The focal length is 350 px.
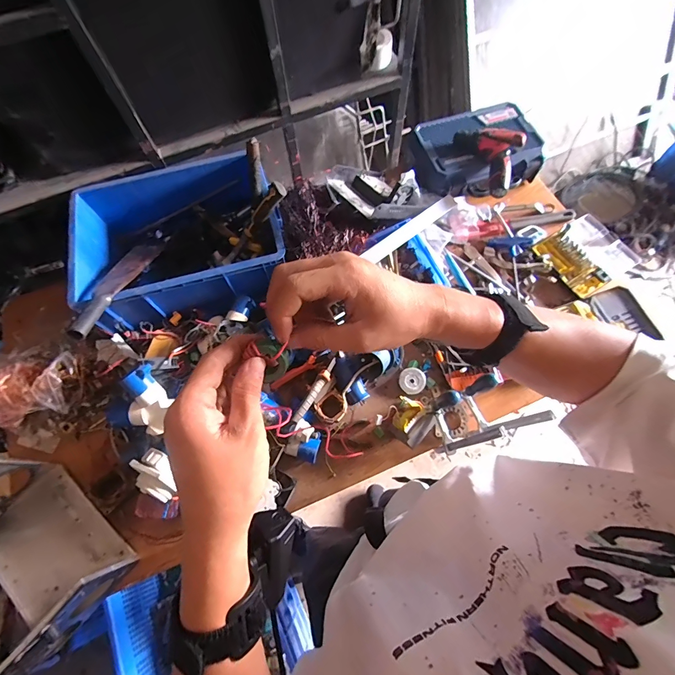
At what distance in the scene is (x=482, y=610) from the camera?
0.877 feet

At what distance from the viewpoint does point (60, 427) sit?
0.839 m

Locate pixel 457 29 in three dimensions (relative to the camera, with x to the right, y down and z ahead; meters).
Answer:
(0.530, -1.354, 1.548)

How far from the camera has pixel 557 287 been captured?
0.964 meters

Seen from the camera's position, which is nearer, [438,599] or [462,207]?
[438,599]

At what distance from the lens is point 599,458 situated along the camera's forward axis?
34.0cm

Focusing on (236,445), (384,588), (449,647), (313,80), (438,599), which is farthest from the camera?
(313,80)

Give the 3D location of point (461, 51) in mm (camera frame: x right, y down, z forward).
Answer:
(555, -1284, 1579)

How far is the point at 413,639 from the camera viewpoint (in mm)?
264

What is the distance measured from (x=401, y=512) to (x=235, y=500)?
394 mm

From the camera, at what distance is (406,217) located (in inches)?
37.37

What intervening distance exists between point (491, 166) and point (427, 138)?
211mm

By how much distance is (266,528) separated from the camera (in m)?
0.272

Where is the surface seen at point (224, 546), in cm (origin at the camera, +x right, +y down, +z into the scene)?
(-6.7, 12.4, 20.9)

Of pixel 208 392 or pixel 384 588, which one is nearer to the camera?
pixel 208 392

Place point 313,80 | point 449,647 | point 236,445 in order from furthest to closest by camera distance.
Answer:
point 313,80, point 449,647, point 236,445

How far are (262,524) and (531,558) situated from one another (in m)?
0.208

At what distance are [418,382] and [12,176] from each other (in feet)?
3.745

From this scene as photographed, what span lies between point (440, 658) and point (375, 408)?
0.605 metres

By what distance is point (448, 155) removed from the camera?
41.15 inches

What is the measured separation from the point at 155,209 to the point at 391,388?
79.5 cm

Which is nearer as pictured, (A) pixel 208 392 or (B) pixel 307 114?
(A) pixel 208 392

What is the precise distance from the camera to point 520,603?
241mm
